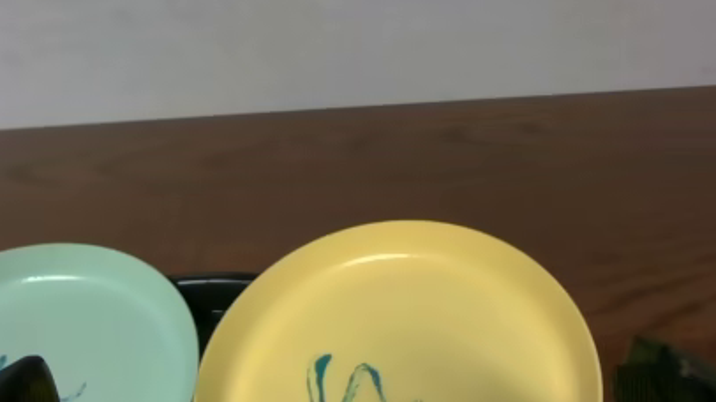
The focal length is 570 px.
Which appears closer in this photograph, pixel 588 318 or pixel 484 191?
pixel 588 318

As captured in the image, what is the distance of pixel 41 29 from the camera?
546 mm

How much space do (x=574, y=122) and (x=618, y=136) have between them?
0.045 m

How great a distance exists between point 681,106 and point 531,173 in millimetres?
220

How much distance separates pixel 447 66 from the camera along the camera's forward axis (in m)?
0.606

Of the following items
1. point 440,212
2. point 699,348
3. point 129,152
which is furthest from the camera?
point 129,152

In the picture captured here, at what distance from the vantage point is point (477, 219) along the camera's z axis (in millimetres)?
431

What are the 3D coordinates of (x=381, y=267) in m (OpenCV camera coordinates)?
(0.013, 0.038, 0.330)

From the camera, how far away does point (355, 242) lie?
33.6 centimetres

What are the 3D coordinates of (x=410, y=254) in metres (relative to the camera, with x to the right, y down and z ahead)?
(0.029, 0.031, 0.332)

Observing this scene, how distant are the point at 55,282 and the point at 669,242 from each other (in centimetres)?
39.9

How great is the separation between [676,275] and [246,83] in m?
0.423

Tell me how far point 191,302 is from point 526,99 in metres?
0.430

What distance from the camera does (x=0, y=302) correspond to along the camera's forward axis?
1.045 feet

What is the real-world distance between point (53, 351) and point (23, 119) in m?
0.395

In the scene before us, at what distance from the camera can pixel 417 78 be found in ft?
2.001

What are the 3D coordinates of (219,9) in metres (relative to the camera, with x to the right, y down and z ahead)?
(-0.137, -0.189, 0.551)

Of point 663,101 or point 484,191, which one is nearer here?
point 484,191

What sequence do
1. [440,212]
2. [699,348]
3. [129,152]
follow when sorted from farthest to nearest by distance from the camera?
[129,152] → [440,212] → [699,348]

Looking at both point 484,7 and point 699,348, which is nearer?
point 699,348

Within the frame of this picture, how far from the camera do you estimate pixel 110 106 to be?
59.4cm

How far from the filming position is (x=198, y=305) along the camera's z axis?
0.344 m

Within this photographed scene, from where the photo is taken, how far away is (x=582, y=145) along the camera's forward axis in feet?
1.734
